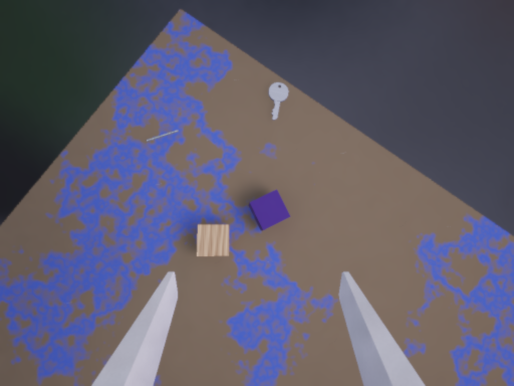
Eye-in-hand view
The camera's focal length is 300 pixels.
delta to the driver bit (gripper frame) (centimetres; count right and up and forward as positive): (-11.7, +0.2, +25.5)
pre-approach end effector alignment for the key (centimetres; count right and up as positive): (+2.5, +4.3)
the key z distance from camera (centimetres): 39.2
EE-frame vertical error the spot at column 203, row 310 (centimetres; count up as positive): -17.4
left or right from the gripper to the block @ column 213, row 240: left
